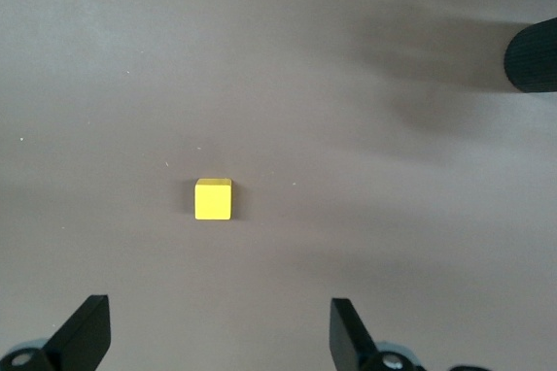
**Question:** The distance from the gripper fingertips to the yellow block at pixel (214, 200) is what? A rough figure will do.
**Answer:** Distance from the claw tips to the yellow block at pixel (214, 200) is estimated at 0.36 meters.

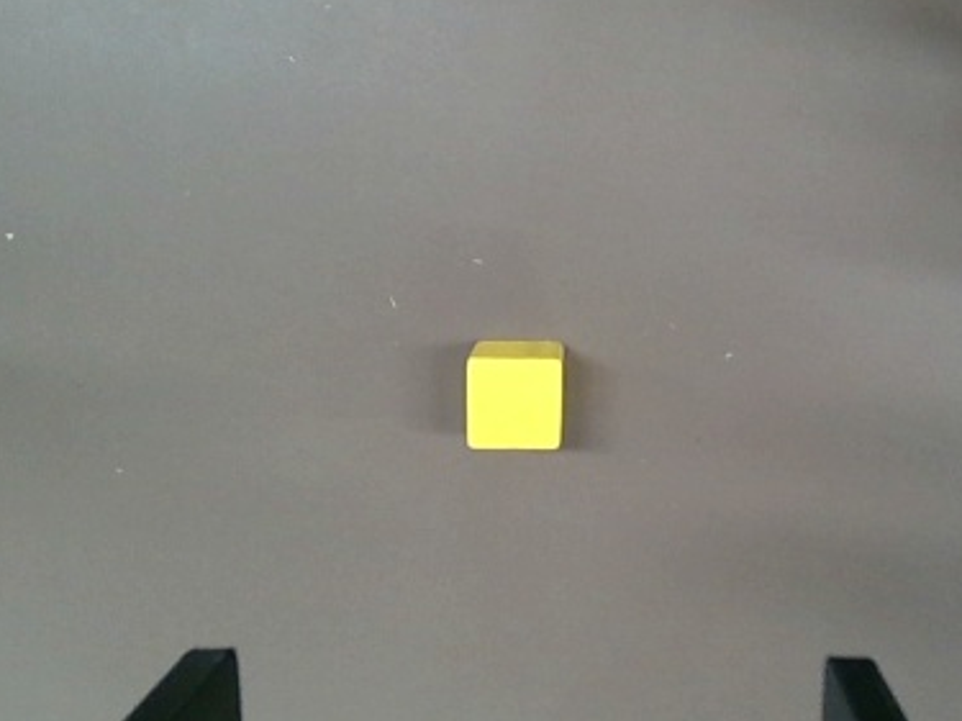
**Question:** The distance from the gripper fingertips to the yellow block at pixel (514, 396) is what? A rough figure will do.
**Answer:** Distance from the claw tips to the yellow block at pixel (514, 396) is estimated at 0.36 meters.

